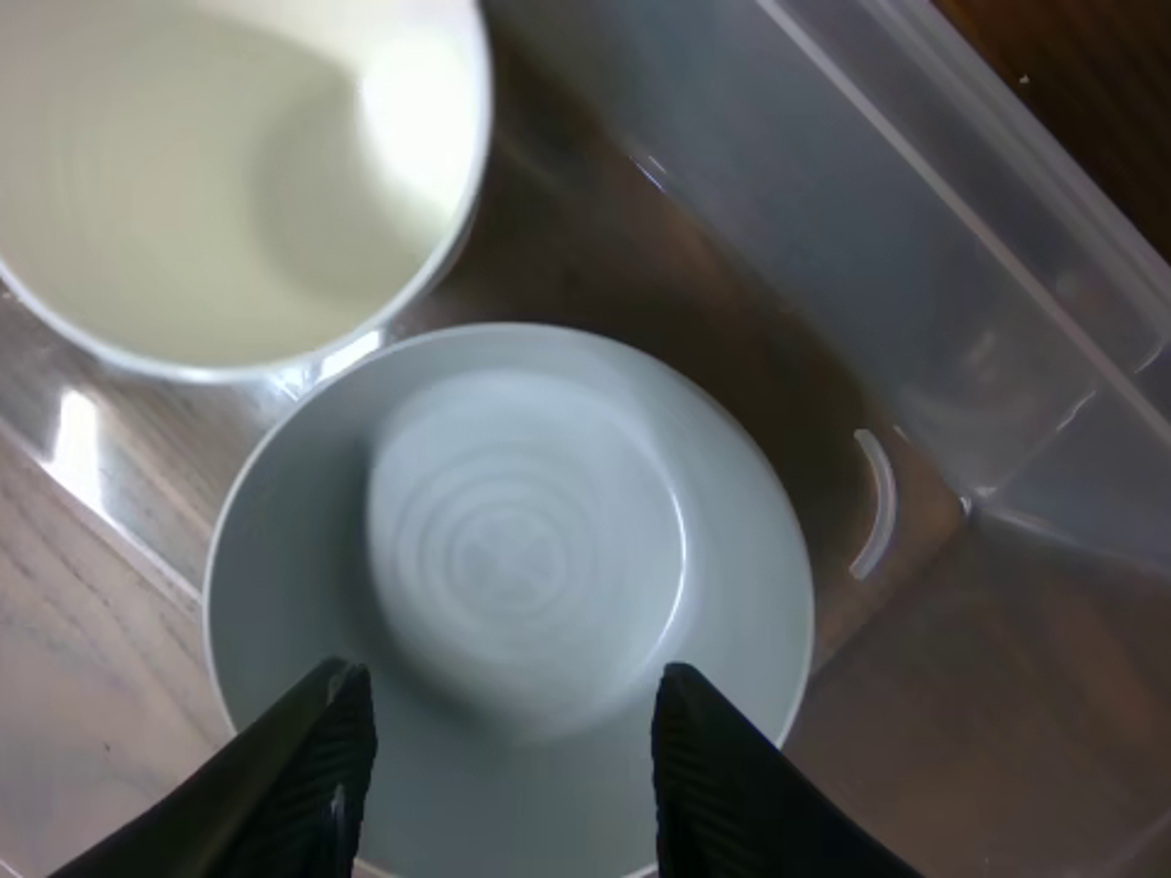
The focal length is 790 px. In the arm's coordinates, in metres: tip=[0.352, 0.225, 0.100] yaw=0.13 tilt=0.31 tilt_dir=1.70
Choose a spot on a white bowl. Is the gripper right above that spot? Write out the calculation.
White bowl: at (506, 528)
Going straight down, the gripper lands at: (504, 522)
Gap right in the image ≈ 0.000 m
Gap up in the image ≈ -0.001 m
Image right, in the arm's axes = (cos(yaw), sin(yaw)) = (cos(0.13), sin(0.13)) = (0.992, 0.130)
Image up, in the arm's axes = (-sin(yaw), cos(yaw)) = (-0.130, 0.992)
Move = gap right × image right + gap up × image up = 0.000 × (0.992, 0.130) + (-0.001) × (-0.130, 0.992) = (0.000, -0.001) m
Goal = tip + move = (0.352, 0.225) + (0.000, -0.001) = (0.352, 0.224) m
Distance to move = √(0.000² + (-0.001)²) = 0.001 m
Lined up (within 0.02 m)? 0.001 < 0.02, so yes
